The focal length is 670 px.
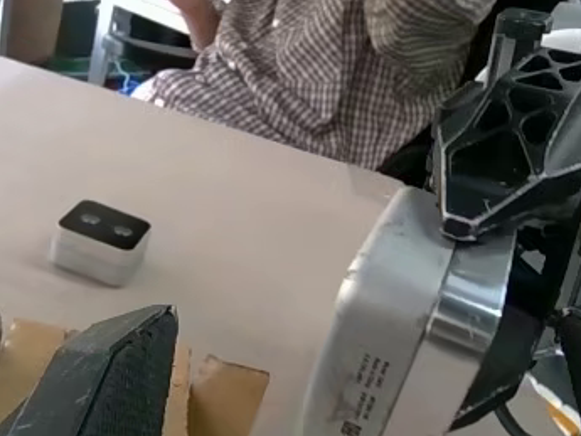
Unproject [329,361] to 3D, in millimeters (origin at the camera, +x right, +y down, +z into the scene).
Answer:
(6, 22, 102)

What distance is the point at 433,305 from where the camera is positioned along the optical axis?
0.092 metres

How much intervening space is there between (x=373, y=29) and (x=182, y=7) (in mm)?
345

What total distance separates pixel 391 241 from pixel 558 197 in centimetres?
3.3

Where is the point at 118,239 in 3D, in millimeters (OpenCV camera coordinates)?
(-83, 11, 325)

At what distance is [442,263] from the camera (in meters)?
0.098

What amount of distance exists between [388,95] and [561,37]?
2.415 feet

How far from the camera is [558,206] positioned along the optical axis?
0.376 ft

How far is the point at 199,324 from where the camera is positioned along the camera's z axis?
1.064 ft

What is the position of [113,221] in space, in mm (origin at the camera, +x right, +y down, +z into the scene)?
(-89, 2, 340)

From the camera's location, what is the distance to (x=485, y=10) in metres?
0.851

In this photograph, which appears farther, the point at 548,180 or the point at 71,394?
the point at 548,180

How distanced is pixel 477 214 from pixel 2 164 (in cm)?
36.0

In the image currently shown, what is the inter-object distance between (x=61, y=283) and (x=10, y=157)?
0.135m

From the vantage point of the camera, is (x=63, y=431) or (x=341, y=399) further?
(x=341, y=399)

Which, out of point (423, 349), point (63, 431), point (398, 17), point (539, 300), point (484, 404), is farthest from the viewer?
point (398, 17)

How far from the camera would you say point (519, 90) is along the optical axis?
0.127 metres

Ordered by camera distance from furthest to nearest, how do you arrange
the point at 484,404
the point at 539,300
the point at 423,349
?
1. the point at 539,300
2. the point at 484,404
3. the point at 423,349

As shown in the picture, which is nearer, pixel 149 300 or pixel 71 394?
pixel 71 394

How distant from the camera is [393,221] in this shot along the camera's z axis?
10.7 cm

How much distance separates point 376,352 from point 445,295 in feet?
0.045

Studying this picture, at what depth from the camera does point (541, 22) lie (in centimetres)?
19.7

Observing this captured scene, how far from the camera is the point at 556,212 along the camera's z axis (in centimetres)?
11.6
